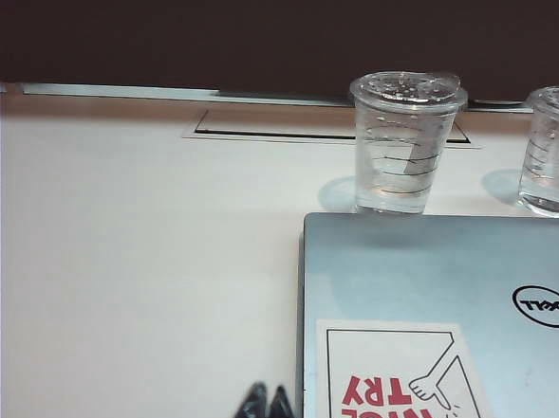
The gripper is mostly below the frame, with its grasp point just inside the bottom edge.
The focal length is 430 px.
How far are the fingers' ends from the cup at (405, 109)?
0.28 m
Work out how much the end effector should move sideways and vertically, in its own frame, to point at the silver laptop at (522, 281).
right 0.16 m / down 0.11 m
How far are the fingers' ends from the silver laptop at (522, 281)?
0.28 m
